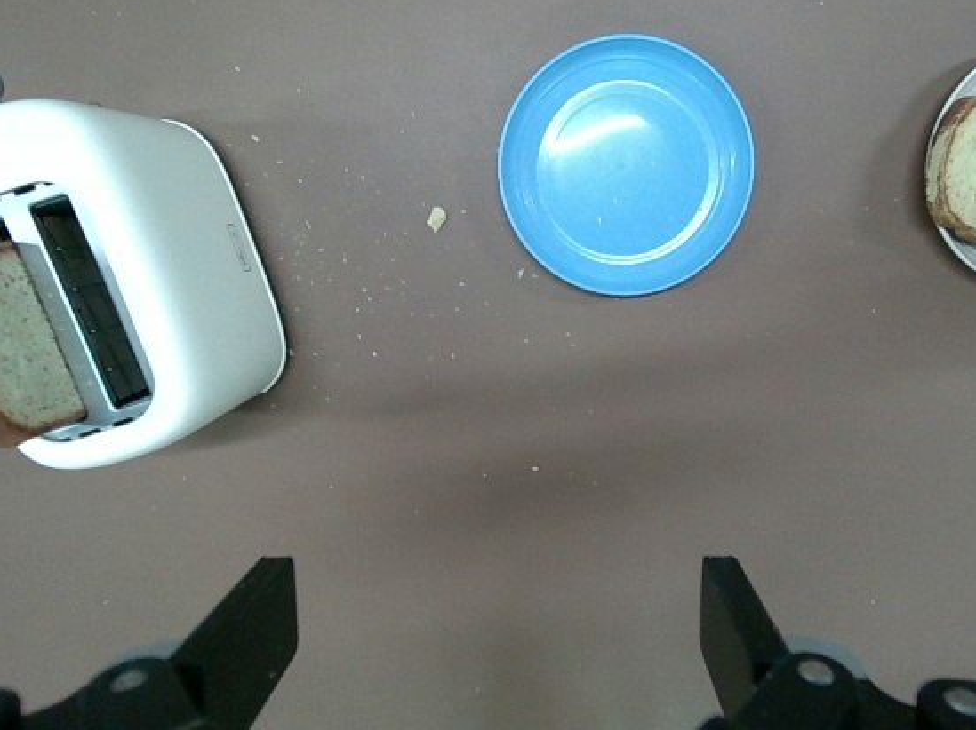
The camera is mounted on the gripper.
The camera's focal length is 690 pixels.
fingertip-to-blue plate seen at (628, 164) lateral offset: 7.6 cm right
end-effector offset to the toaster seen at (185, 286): 21.6 cm left / 5.4 cm up / 27.2 cm forward
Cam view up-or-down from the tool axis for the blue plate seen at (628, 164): Up
